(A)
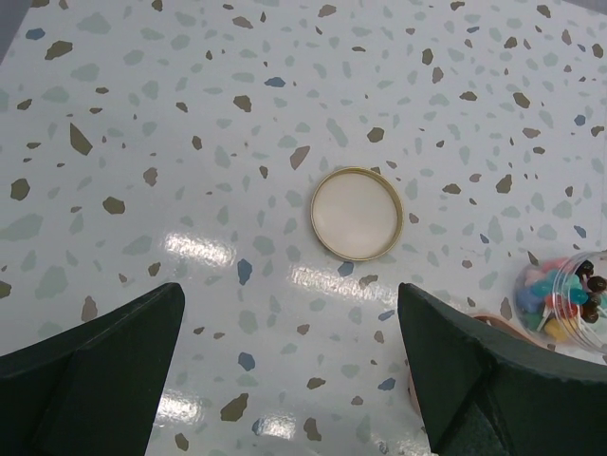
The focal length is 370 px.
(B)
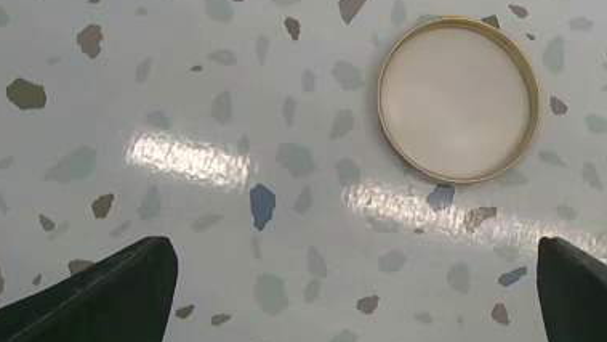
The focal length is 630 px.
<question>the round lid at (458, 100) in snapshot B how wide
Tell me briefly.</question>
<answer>Approximately 0.086 metres.</answer>
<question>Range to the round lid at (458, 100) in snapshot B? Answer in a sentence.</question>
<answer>It's roughly 0.326 metres from the lens.</answer>
